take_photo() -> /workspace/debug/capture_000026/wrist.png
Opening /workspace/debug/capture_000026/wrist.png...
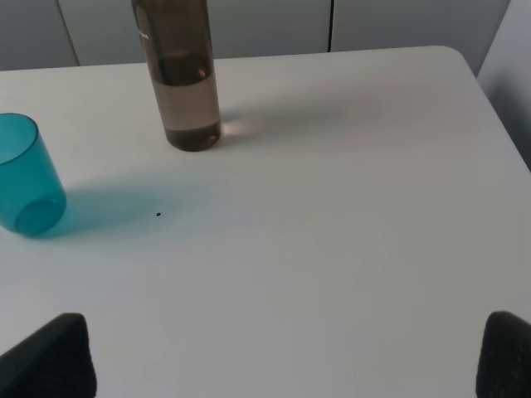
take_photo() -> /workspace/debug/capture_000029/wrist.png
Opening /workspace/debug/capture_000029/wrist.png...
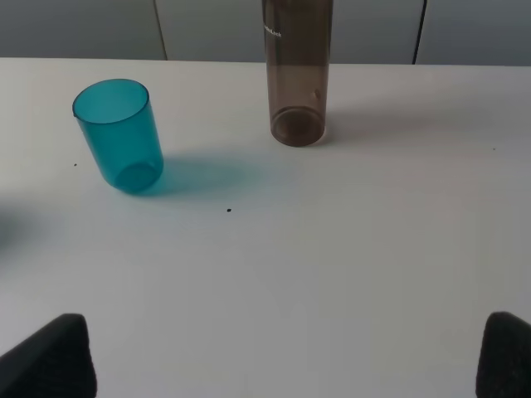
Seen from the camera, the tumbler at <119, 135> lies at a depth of 0.423 m.
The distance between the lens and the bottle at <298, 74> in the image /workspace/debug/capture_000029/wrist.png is 0.453 m.
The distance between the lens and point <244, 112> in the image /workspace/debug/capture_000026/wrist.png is 0.573 m.
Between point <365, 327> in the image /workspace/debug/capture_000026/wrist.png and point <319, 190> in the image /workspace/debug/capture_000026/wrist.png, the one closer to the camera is point <365, 327> in the image /workspace/debug/capture_000026/wrist.png.
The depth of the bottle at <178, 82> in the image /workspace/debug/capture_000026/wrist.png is 0.467 m.
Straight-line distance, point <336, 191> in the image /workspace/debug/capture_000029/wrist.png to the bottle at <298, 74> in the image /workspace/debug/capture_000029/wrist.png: 0.112 m.
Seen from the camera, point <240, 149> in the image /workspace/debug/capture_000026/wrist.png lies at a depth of 0.529 m.
